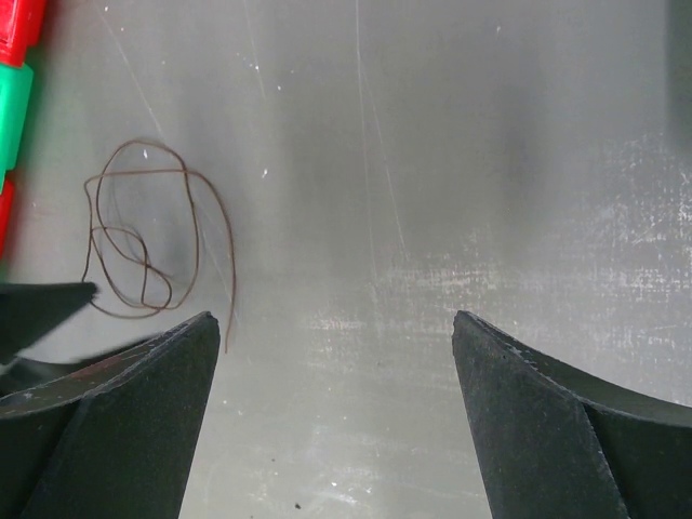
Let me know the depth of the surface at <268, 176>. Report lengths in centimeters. 28.4 centimeters
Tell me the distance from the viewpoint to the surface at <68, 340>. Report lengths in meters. 0.440 meters
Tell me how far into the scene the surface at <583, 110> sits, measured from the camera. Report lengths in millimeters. 199 millimeters
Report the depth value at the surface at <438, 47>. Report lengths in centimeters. 22.0 centimeters
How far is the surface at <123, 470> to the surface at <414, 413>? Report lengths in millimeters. 223 millimeters
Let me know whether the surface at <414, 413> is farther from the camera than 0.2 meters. Yep
